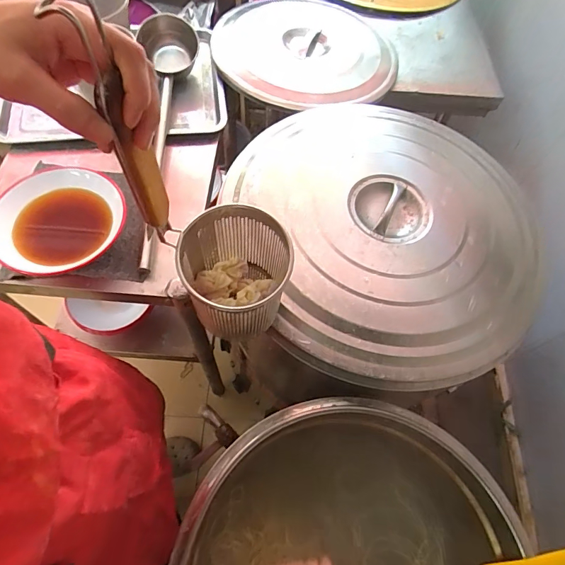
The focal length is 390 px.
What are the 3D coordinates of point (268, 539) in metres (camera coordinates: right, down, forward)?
(-0.023, 0.427, 0.656)

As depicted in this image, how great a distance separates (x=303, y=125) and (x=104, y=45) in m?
0.534

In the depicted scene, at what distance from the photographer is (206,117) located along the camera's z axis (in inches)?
30.93

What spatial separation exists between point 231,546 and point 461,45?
115.7cm

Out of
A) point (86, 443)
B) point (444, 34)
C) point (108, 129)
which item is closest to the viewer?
point (108, 129)

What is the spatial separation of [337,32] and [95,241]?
2.334 ft

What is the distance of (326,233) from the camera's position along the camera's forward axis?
58.5cm

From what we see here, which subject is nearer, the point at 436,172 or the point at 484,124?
the point at 436,172

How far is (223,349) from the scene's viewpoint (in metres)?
1.106

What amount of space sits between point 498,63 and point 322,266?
806mm

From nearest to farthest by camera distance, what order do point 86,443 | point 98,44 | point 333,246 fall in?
point 98,44 < point 86,443 < point 333,246

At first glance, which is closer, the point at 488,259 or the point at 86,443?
the point at 86,443

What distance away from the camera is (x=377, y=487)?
66.5cm

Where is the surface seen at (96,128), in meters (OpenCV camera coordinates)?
(-0.115, -0.095, 0.243)

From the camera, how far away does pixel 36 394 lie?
0.287 m

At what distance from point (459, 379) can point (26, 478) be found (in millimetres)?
491

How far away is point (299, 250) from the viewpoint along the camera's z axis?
565 mm

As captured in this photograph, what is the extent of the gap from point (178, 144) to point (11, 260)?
1.161ft

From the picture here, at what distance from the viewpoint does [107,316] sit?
0.892 m

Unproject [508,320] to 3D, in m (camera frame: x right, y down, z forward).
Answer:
(0.317, 0.053, 0.554)

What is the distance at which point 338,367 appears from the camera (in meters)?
0.521

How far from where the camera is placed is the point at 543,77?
2.898 feet
